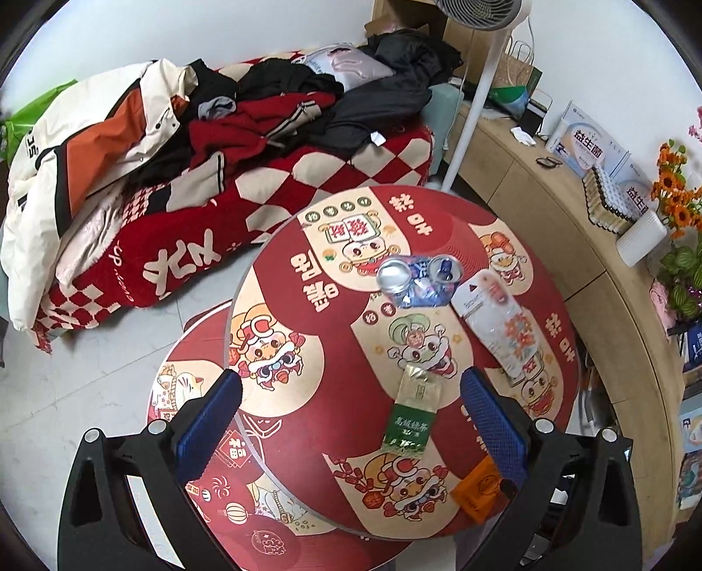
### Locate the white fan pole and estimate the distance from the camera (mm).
column 478, row 102, 635 mm

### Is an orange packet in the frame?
Yes

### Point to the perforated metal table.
I'd need a view that shows the perforated metal table, and this one doesn't.

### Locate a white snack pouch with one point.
column 501, row 321

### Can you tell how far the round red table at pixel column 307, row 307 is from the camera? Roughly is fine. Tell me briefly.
About 364 mm from the camera.

